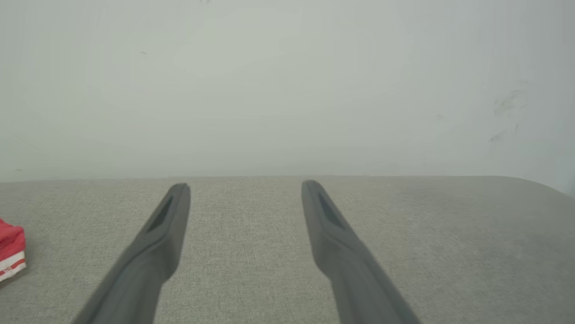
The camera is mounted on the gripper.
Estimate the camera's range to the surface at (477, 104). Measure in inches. 28.3
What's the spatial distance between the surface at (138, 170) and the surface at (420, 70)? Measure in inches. 25.3
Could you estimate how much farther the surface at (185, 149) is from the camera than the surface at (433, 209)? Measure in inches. 6.1
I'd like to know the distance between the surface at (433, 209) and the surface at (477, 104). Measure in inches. 17.5
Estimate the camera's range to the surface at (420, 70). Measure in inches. 25.1
